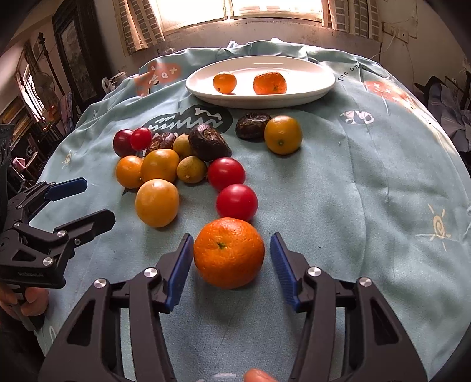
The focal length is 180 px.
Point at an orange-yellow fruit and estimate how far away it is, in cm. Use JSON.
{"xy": [228, 248], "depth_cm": 9.3}
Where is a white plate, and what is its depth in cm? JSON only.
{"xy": [309, 81], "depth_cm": 26.2}
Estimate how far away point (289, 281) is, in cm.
7.5
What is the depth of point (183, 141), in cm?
17.5
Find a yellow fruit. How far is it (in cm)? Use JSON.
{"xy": [159, 163], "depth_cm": 15.3}
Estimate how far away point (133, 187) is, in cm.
16.7
